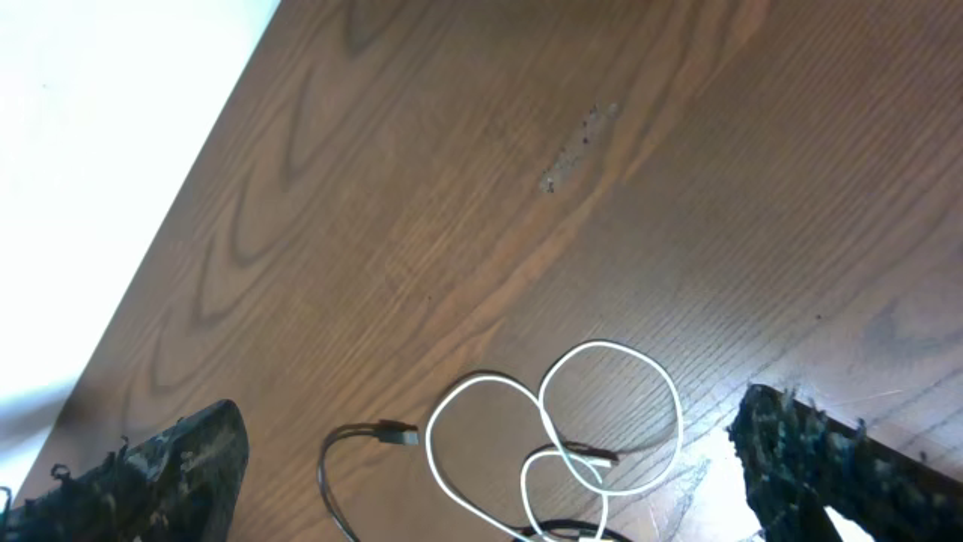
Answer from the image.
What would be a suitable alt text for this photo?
Thin cables lie loosely on a wood-grain surface between two dark, ragged gripper fingers.
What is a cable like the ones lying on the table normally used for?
It is normally used to carry power or data between electronic devices.
teleop check: sideways distance from claw to the black plug at pixel 394,434? Reply in plain English.
Close to 3.1in left.
Depth to the black plug at pixel 394,434, please. Reply in plain English.
17.7in or so.
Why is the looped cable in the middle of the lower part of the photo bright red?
It isn't red; the looped cable there is white.
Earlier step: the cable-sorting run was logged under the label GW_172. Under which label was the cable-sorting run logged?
GW_172
